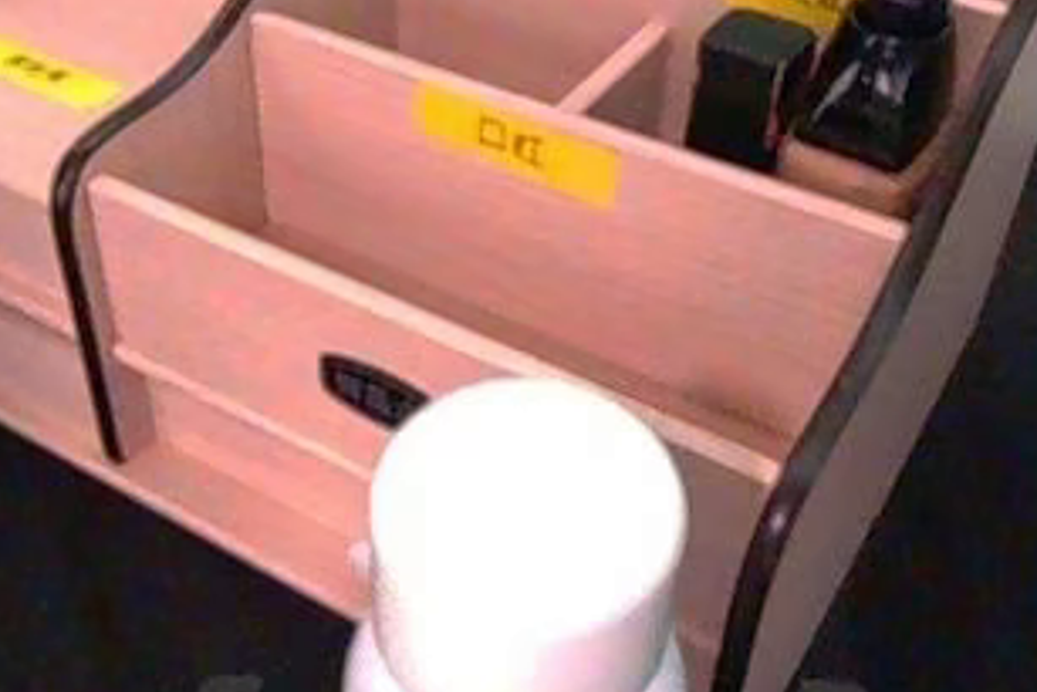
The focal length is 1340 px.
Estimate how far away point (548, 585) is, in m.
0.139
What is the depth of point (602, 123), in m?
0.304
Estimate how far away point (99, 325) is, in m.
0.306
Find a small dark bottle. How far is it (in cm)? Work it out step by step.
Position in the image: (879, 86)
Opposite edges: (835, 31), (951, 77)
Size in the image = √((951 - 835)² + (77 - 31)²) = 125 px
Real size ≈ 2.4 cm
Distance = focal length · real size / size in the image = 1340 · 2.4 / 125 = 25.7 cm
